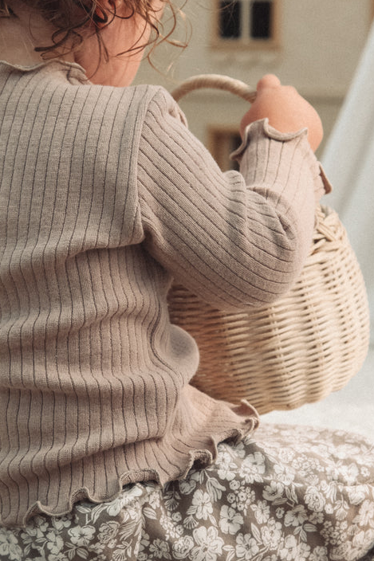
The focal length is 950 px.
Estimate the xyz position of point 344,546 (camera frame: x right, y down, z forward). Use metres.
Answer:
(0.14, 0.24, 0.85)

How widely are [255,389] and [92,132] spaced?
0.35 m

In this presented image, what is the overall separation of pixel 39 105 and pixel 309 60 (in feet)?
20.0

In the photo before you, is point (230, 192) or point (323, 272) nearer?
point (230, 192)

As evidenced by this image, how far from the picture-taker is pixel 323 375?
3.16 ft

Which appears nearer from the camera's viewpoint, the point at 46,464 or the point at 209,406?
the point at 46,464

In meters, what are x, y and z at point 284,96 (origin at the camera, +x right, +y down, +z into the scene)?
(0.09, -0.17, 0.91)

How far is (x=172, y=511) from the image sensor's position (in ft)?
2.68

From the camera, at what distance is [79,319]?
2.44ft

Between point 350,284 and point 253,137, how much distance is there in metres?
0.20

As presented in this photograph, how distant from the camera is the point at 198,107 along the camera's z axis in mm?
6688

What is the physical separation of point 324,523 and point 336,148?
147cm

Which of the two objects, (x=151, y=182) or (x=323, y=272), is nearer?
(x=151, y=182)

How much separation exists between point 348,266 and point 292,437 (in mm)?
191

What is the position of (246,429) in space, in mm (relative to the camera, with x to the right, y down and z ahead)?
(55, 137, 871)

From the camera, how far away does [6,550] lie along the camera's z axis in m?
0.81

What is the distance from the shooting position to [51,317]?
2.43ft

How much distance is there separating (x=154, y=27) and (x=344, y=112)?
140 cm

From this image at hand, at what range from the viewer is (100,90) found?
30.0 inches

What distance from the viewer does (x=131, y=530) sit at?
2.51 ft

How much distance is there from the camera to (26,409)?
30.5 inches
